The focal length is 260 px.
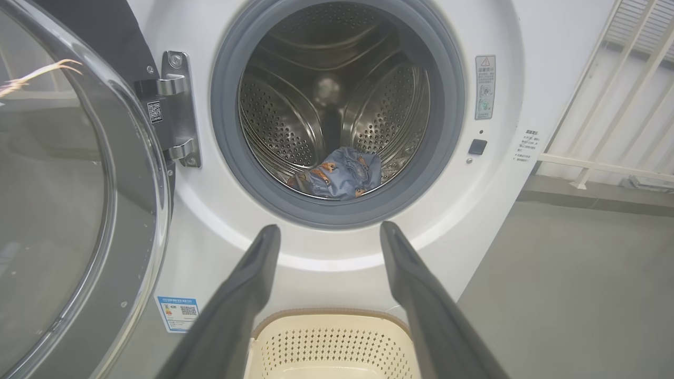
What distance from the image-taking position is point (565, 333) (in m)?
0.64

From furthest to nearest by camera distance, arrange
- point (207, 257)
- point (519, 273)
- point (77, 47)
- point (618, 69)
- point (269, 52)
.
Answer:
point (618, 69) → point (519, 273) → point (269, 52) → point (207, 257) → point (77, 47)

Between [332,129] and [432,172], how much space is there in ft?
1.21

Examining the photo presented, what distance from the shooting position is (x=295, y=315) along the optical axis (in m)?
0.45

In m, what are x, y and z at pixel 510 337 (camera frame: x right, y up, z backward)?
(0.439, -0.374, -0.611)

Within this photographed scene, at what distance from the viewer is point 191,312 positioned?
464mm

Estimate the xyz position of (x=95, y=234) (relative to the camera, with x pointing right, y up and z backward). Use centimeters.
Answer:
(-20.7, -3.8, -21.1)

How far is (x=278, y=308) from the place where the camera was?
1.543 ft

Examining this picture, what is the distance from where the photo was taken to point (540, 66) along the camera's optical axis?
308 millimetres

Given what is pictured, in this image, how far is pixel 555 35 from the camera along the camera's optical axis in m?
0.29

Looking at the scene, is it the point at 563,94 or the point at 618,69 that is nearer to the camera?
the point at 563,94

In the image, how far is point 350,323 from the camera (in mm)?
473

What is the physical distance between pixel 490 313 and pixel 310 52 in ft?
2.68

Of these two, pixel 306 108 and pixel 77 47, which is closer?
pixel 77 47

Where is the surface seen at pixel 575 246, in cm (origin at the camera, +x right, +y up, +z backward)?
(101.4, -24.0, -103.8)

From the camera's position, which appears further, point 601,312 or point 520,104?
point 601,312

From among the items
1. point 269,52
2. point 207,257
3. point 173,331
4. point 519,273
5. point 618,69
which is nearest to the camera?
point 207,257

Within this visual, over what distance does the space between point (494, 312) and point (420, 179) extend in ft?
1.81

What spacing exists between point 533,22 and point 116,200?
0.46m

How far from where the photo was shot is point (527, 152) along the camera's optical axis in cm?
36.2

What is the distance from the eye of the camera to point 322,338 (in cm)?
48.1

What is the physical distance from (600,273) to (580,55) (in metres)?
1.02

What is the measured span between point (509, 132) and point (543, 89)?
62 millimetres
